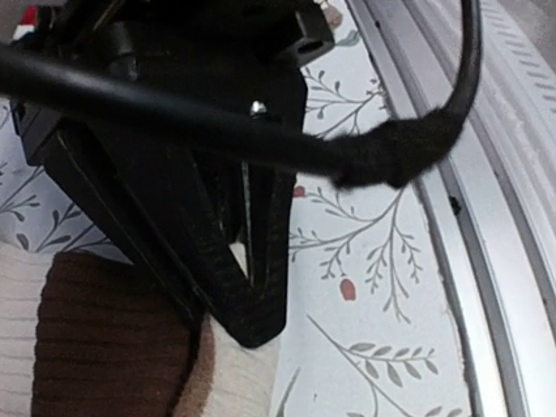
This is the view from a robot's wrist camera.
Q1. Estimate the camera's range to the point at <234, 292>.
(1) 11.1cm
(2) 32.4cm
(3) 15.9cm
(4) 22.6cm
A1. 1

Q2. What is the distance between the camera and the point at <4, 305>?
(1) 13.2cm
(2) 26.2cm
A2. 1

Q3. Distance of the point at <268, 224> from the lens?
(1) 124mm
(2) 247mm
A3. 1

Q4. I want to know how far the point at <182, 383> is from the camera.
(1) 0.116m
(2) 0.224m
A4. 1

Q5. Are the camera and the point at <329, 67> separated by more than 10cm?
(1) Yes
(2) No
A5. 1

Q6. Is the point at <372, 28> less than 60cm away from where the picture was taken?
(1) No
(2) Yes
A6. 2

